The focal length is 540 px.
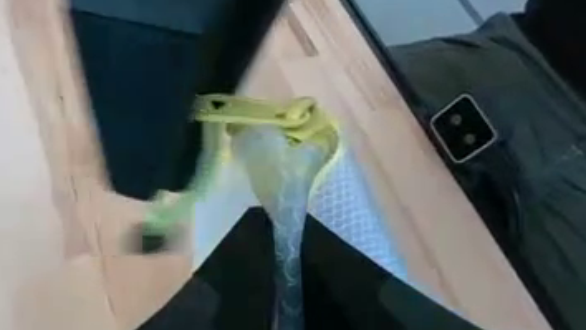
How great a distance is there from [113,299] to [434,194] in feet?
0.859

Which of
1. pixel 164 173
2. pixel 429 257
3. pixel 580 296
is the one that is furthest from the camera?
pixel 580 296

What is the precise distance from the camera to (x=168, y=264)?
0.300 m

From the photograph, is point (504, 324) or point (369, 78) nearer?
point (504, 324)

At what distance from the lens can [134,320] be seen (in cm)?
27.6

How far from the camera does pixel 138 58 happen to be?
10.0 centimetres

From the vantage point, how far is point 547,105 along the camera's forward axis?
0.847 metres

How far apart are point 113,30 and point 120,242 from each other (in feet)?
0.702

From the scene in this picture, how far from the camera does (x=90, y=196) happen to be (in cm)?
29.6

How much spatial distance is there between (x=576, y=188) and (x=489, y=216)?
48.0cm

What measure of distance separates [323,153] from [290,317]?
36 mm

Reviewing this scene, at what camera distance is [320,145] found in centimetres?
11.2

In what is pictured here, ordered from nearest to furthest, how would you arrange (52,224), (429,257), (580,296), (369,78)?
1. (52,224)
2. (429,257)
3. (369,78)
4. (580,296)

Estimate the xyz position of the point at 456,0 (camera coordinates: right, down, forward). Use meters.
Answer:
(0.747, -0.764, 2.556)

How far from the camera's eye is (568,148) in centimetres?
85.3

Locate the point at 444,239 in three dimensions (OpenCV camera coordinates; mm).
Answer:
(110, 54, 416)

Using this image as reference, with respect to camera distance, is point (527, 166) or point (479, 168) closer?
point (479, 168)

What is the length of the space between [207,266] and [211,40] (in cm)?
4.4

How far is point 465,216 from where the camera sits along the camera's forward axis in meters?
0.439

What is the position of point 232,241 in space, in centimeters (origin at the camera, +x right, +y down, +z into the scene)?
(-1.0, 1.2, 8.6)

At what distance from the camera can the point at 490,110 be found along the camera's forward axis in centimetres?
81.3

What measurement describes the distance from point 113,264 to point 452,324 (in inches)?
9.87

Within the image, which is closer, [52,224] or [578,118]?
[52,224]
